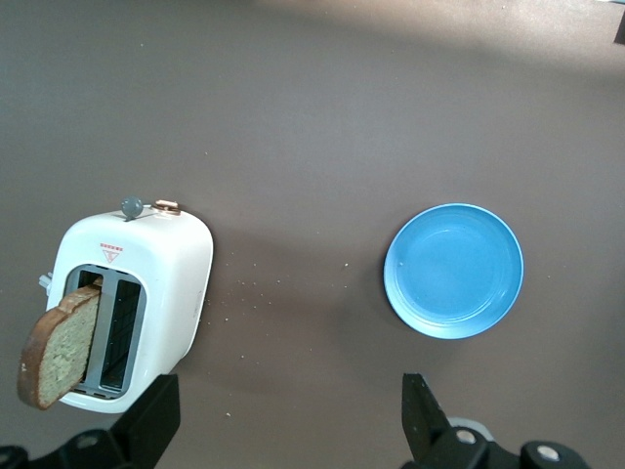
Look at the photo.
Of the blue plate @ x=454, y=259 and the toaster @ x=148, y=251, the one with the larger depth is the blue plate.
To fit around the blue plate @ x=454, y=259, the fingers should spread 199mm.
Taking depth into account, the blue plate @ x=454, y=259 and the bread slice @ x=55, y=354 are 499mm apart.
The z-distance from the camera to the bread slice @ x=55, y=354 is 354mm.
